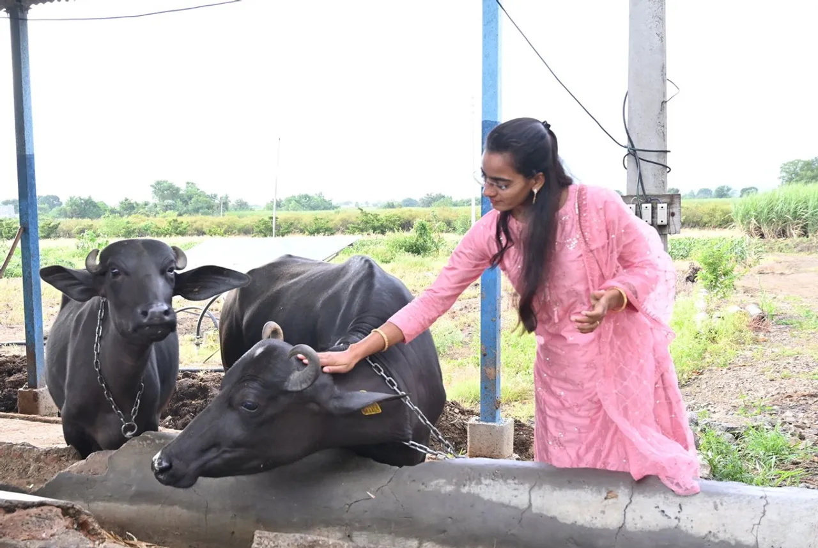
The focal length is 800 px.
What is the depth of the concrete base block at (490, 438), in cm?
505.5
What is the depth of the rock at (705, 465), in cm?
427.0
